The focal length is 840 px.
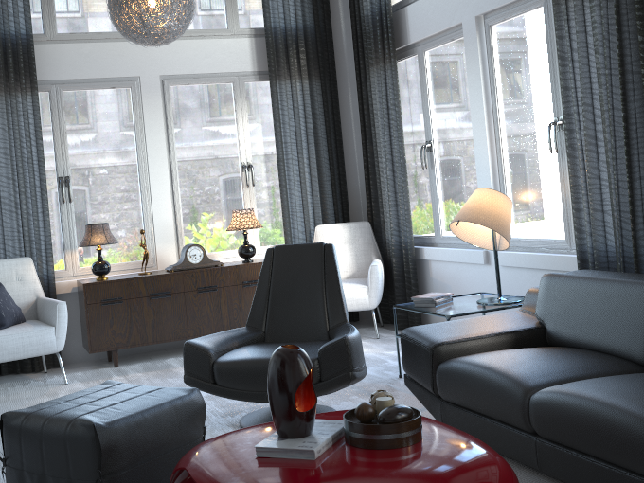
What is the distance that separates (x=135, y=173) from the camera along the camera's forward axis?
247 inches

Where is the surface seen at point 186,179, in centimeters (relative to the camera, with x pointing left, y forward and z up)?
(105, 643, 48)

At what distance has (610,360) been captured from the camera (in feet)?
10.9

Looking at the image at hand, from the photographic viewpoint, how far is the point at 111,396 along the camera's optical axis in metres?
3.23

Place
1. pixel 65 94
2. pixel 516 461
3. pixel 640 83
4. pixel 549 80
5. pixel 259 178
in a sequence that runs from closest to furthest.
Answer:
pixel 516 461, pixel 640 83, pixel 549 80, pixel 65 94, pixel 259 178

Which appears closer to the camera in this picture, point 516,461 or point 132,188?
point 516,461

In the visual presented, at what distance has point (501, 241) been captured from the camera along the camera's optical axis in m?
4.51

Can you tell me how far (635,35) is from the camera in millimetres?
4028

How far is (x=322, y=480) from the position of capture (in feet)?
7.71

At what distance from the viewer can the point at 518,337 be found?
12.3 feet

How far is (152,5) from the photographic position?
4545mm

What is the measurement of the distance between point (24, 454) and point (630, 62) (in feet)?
10.4

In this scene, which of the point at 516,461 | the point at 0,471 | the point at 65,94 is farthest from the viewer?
the point at 65,94

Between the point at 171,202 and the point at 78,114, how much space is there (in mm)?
965

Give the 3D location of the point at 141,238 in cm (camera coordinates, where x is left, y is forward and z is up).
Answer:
(129, 594, 2)

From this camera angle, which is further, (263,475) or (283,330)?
(283,330)

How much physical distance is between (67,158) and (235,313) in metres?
1.68

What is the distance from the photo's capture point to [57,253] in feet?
19.9

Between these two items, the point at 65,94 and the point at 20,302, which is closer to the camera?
the point at 20,302

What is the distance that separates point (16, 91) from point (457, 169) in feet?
10.4

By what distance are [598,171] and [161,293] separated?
9.94ft

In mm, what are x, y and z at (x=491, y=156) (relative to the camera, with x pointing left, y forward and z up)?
(-1064, 5342, 535)

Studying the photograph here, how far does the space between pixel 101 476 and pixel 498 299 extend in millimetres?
2407
